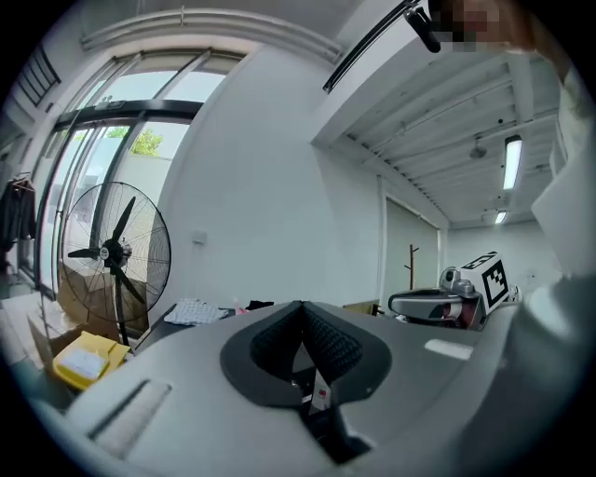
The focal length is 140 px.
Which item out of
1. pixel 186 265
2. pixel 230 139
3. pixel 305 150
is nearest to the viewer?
pixel 186 265

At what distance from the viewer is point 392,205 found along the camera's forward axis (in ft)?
6.756

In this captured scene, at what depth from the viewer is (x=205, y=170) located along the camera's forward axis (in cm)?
87.6

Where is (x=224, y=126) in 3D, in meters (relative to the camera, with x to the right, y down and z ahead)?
(-0.642, -0.943, 0.934)

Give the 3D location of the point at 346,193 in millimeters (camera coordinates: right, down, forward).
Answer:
(503, -461, 1428)

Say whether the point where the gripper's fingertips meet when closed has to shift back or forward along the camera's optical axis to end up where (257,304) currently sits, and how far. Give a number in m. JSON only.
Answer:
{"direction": "forward", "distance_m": 0.621}

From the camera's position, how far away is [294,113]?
122.9cm

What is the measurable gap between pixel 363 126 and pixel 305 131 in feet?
2.091

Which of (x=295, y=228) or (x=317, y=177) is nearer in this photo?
(x=295, y=228)

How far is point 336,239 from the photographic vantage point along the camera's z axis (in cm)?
131.5

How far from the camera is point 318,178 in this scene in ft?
4.196

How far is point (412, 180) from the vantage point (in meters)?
1.959

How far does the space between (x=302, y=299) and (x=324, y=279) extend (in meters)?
0.271

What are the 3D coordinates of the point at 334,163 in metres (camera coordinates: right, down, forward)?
(0.376, -0.785, 1.391)

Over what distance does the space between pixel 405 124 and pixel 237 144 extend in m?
1.657

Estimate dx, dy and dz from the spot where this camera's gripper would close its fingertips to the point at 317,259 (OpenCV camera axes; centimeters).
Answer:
(14.2, 15.0, 109.6)

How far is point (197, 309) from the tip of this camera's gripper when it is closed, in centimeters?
69.7

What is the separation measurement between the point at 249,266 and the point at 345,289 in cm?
95.0

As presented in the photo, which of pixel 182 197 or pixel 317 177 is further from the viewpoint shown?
pixel 317 177

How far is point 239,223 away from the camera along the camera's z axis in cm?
96.8

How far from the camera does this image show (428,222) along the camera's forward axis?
275.8 centimetres

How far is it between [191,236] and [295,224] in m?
0.786

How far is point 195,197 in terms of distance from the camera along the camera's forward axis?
2.773ft

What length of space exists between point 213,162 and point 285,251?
893 mm

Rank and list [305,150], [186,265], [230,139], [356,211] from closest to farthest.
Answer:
[186,265] < [230,139] < [305,150] < [356,211]

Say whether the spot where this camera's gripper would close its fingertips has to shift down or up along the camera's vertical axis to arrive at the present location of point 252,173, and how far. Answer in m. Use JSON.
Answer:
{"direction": "up", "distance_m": 0.548}

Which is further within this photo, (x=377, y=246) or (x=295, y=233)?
(x=377, y=246)
